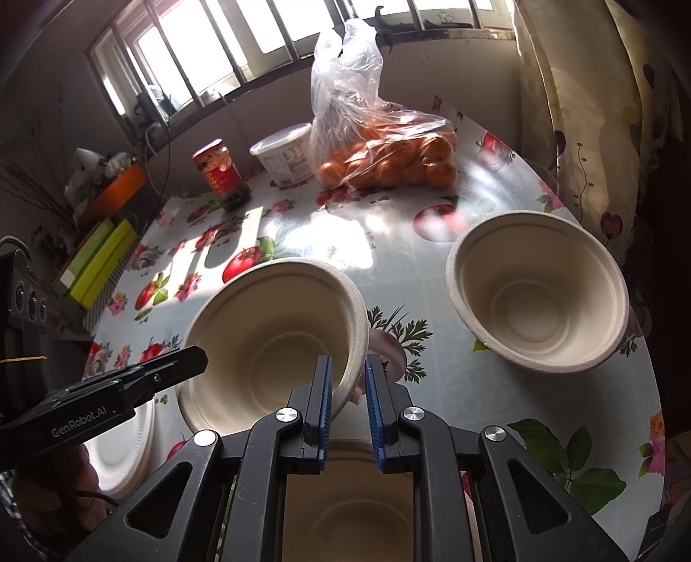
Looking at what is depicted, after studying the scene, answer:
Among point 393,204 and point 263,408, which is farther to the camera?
point 393,204

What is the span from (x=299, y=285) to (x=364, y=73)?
21.6 centimetres

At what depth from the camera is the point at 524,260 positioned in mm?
174

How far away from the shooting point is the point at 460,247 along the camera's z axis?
16.6 cm

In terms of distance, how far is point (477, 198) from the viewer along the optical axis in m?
0.272

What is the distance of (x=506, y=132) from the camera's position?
47.3 centimetres

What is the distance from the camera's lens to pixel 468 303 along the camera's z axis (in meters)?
0.150

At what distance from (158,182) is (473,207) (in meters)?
0.852

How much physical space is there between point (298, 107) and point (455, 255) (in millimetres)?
555

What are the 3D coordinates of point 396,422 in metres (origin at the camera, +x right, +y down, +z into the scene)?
(0.016, 0.045, 0.074)

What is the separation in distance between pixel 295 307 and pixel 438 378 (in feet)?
0.369

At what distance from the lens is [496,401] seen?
0.137 meters

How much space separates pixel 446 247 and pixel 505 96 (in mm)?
500

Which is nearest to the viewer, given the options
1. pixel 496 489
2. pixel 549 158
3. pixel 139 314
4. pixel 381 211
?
pixel 496 489

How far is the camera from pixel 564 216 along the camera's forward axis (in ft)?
0.620

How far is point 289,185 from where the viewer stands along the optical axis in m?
0.452

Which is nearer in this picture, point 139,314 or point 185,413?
point 185,413

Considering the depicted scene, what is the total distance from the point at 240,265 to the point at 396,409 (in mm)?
297

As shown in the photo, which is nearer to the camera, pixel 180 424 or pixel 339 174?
pixel 180 424

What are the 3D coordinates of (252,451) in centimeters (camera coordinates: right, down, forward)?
(-2.6, 4.6, 5.9)

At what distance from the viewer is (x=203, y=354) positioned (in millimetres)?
144

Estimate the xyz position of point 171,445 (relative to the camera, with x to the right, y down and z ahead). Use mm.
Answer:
(-169, 157, 179)

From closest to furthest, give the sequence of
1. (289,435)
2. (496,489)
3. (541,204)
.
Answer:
1. (496,489)
2. (289,435)
3. (541,204)
